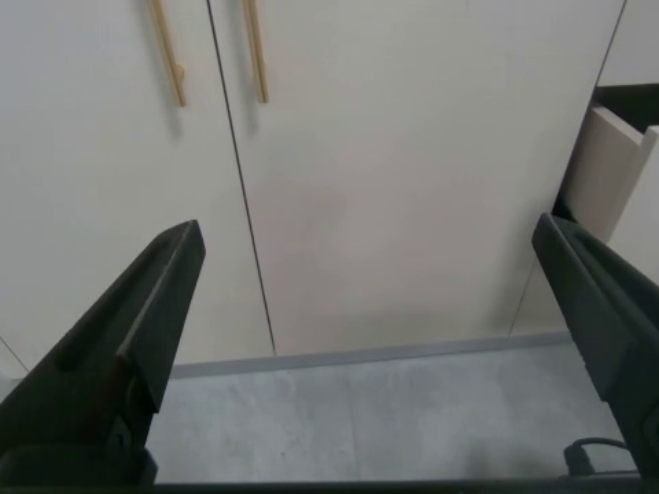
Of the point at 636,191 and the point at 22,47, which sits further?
the point at 636,191

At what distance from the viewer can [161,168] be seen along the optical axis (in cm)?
46.9

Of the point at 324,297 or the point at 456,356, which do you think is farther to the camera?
the point at 456,356

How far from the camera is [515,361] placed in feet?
2.663

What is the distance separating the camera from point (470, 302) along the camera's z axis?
67.6 centimetres

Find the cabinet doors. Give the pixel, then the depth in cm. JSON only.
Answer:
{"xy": [379, 179], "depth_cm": 51.3}

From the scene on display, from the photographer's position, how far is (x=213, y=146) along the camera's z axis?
1.514 ft

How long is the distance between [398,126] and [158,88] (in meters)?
0.239

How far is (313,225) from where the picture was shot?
54.4 centimetres

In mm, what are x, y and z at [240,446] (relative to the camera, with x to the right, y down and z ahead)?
(-139, 313, 697)

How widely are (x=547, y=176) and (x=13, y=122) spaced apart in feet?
1.892

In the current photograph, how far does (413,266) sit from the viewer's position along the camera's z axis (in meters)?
0.610

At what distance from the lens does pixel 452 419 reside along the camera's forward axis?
721 millimetres

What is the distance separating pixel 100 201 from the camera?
48.6 cm

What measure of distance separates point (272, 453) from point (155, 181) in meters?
0.453

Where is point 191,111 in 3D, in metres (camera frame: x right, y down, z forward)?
(-0.134, -0.131, 0.436)

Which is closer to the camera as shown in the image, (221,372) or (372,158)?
(372,158)

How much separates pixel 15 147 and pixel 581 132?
0.612 metres
